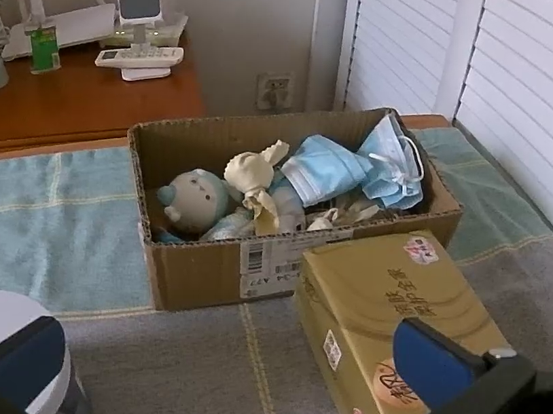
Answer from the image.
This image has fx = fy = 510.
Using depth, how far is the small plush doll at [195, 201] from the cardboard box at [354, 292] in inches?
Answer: 5.3 inches
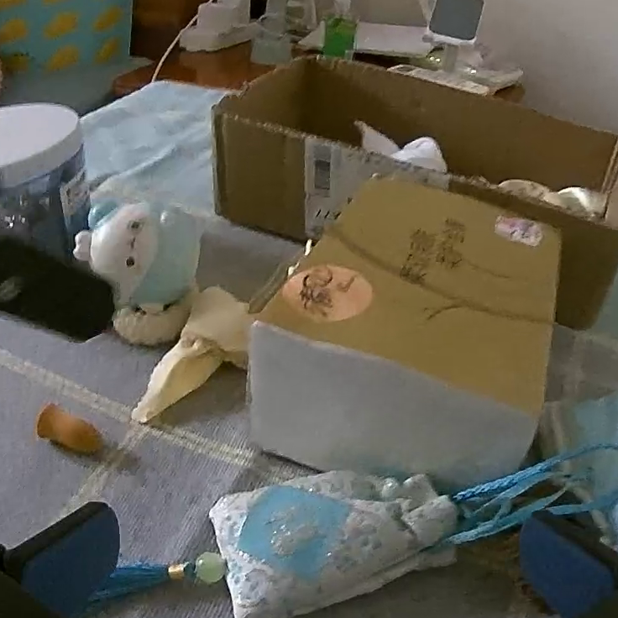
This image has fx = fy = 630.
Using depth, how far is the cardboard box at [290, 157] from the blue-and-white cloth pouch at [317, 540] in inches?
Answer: 8.0 inches
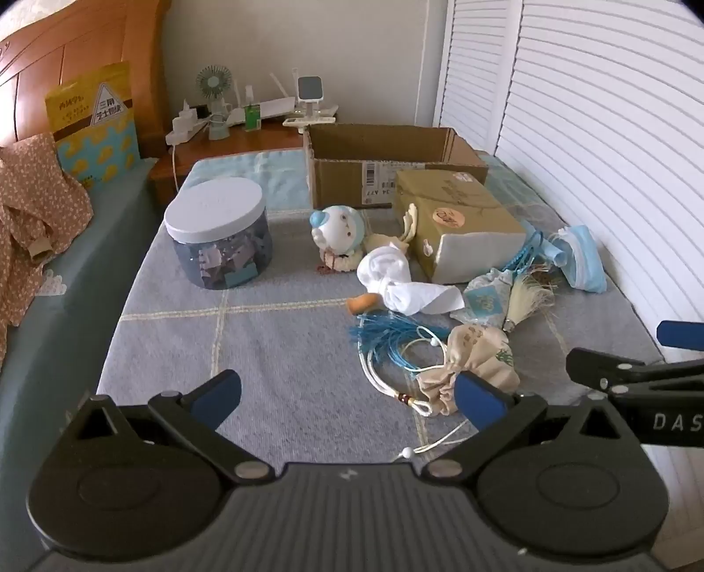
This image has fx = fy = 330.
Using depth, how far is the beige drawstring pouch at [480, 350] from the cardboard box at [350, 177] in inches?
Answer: 9.5 inches
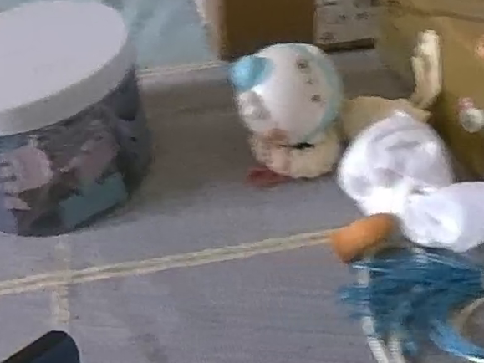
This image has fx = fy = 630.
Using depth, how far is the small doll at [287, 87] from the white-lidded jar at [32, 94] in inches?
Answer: 4.1 inches
